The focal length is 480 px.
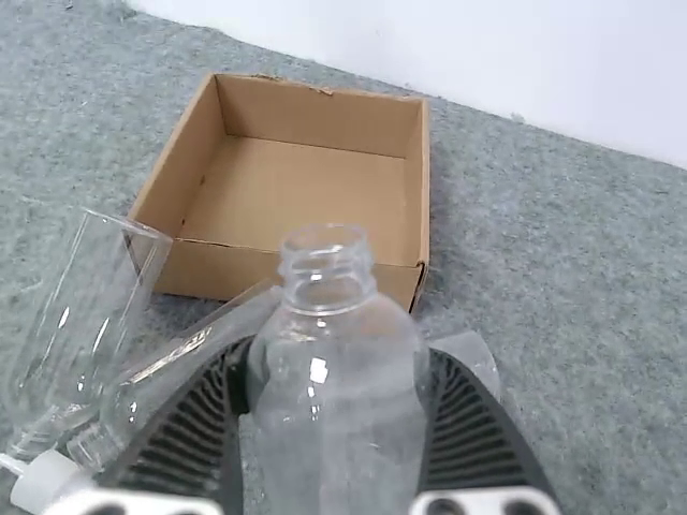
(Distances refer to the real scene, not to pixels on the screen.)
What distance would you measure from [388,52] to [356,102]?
123mm

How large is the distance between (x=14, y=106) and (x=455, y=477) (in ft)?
1.452

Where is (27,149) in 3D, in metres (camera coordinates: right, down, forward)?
(-0.235, -0.078, 0.349)

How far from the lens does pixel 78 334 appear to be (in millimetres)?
257

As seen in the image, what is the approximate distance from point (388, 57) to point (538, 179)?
0.176 meters

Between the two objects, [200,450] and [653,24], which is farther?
[653,24]

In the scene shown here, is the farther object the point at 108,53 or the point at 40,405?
the point at 108,53

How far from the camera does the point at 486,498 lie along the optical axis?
0.074 m

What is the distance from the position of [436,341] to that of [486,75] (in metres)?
0.259

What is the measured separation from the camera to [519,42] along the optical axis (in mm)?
393

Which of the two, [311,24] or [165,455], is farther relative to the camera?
[311,24]

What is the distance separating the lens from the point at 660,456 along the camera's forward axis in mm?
246

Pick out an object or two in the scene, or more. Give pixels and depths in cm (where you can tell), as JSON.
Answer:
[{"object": "box", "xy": [194, 173], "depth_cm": 32.6}, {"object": "clear bottle", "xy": [335, 343]}]

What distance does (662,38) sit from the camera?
13.89 inches

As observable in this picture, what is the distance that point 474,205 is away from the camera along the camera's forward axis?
35.3 centimetres

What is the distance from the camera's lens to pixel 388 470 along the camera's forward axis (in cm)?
11.3

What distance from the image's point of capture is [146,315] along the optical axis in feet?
0.888

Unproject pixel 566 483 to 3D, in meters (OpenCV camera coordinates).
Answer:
(0.102, 0.108, 0.234)
